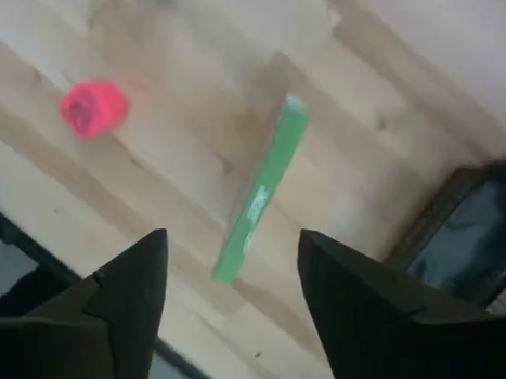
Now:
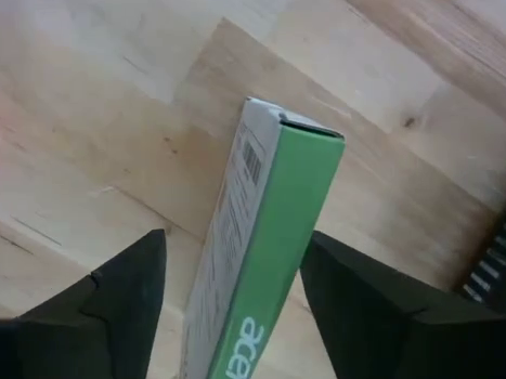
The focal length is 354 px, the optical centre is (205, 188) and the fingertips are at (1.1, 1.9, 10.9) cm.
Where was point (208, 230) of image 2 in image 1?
[250, 173]
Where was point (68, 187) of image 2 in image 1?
[174, 135]
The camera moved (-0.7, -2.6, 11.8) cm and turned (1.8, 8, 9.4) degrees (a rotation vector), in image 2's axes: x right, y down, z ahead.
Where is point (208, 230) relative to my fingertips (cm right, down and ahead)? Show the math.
In image 1: (250, 173)
Lens distortion: small
Without the rotation = (250, 173) rotated by (-1.8, -8, -9.4) degrees = (198, 181)
Parallax in y = 181 - 230 = -49 px
Pixels from centre = 181 - 188 = -7 px
Depth = (focal length * move down - pixels from centre * move ahead) / parallax = (354 * (-2.6) - (-7) * 11.8) / (-49) = (-920.4 - (-82.6)) / (-49) = -837.8 / (-49) = 17.1 cm
Right of the camera = (x - centre x) * depth / focal length = (208 - 205) * 17.1 / 354 = 0.1 cm
Down from the camera = (y - centre y) * depth / focal length = (230 - 188) * 17.1 / 354 = 2.0 cm
Offset = (right, down, depth) - fingertips = (0.1, 2.0, 17.1) - (1.1, 1.9, 10.9) = (-1.0, 0.1, 6.2) cm
Would closing now pinch that exact spot? no
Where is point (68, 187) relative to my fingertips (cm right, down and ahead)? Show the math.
In image 1: (174, 135)
Lens distortion: small
Without the rotation = (174, 135) rotated by (-1.8, -8, -9.4) degrees = (116, 155)
Parallax in x = 116 - 68 = 48 px
Pixels from centre = 116 - 205 = -89 px
Depth = (focal length * move right - pixels from centre * move ahead) / parallax = (354 * (-0.7) - (-89) * 11.8) / 48 = (-247.8 - (-1050.2)) / 48 = 802.4 / 48 = 16.7 cm
Right of the camera = (x - centre x) * depth / focal length = (68 - 205) * 16.7 / 354 = -6.5 cm
Down from the camera = (y - centre y) * depth / focal length = (187 - 188) * 16.7 / 354 = 0.0 cm
Offset = (right, down, depth) - fingertips = (-6.5, 0.0, 16.7) - (1.1, 1.9, 10.9) = (-7.6, -1.9, 5.8) cm
Would closing now pinch that exact spot? no
